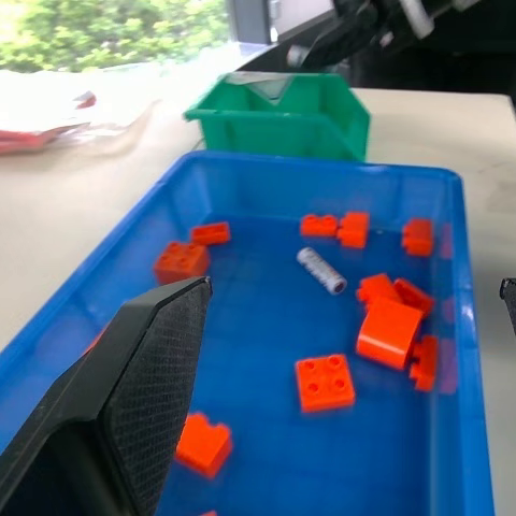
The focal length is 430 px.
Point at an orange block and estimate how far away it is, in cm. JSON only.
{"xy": [324, 378], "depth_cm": 24.0}
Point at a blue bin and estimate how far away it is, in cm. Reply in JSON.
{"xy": [405, 452], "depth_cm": 21.7}
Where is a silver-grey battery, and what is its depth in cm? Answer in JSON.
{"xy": [310, 258], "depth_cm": 31.6}
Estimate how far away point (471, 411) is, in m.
0.18
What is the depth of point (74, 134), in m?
0.52
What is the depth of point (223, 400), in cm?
24.0
